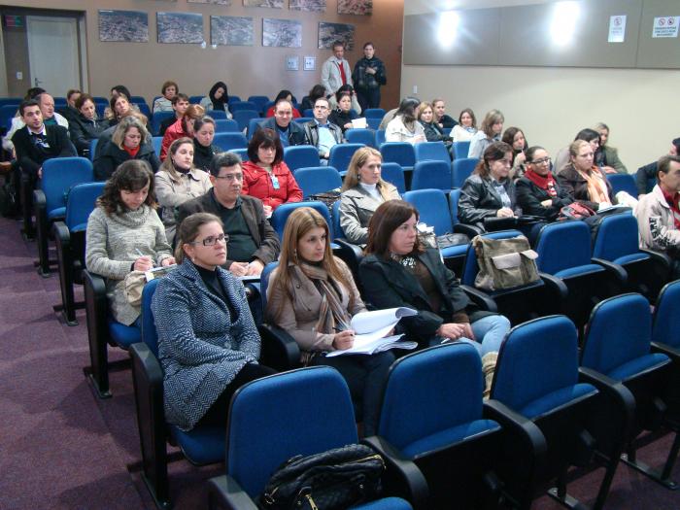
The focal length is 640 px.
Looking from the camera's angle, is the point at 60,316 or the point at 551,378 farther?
the point at 60,316

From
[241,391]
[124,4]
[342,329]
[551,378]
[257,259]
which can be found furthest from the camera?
[124,4]

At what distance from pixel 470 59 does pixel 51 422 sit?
876 centimetres

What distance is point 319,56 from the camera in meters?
12.5

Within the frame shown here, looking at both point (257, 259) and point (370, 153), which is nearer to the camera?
point (257, 259)

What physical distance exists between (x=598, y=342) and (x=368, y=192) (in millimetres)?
2066

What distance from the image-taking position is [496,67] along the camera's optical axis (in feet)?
31.9

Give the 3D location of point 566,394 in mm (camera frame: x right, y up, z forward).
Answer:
(850, -524, 2408)

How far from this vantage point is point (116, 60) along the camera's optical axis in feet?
34.5

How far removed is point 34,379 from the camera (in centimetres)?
348

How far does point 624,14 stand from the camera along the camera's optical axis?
7.93m

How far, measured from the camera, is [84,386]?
135 inches

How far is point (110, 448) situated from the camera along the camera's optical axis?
9.50 ft

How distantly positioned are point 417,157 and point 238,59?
19.7 feet

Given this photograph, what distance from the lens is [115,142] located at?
4992 millimetres

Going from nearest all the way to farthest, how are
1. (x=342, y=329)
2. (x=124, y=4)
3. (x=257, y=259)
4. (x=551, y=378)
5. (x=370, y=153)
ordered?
(x=551, y=378) < (x=342, y=329) < (x=257, y=259) < (x=370, y=153) < (x=124, y=4)

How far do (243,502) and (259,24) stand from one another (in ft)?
36.3

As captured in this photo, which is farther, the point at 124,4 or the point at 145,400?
the point at 124,4

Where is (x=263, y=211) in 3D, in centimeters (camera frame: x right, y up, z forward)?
(-46, 26, 389)

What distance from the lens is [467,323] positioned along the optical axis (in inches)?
125

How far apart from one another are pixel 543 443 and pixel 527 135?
7.90m

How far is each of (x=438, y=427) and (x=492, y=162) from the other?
2.97 meters

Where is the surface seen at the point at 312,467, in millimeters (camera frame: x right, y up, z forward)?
(-80, -614, 1854)
